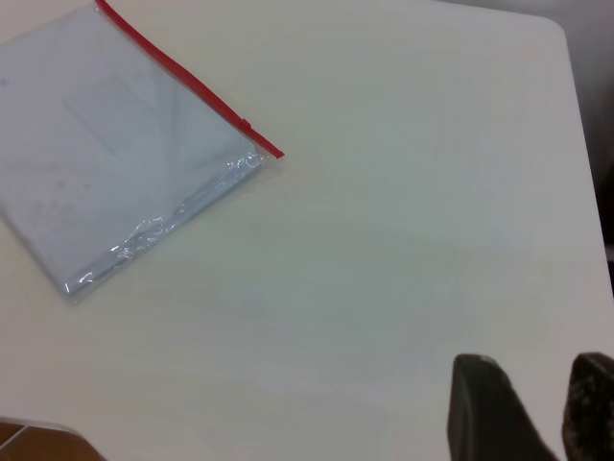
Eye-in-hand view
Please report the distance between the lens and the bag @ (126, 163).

Approximately 55.6 centimetres.

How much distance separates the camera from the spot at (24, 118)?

Looks like 57.6 centimetres.

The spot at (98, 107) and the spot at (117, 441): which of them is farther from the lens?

My answer is the spot at (98, 107).

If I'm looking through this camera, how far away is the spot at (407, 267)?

Looks like 51.8 centimetres.

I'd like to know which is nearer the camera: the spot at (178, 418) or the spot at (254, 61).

It's the spot at (178, 418).

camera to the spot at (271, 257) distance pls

About 51.5 centimetres.

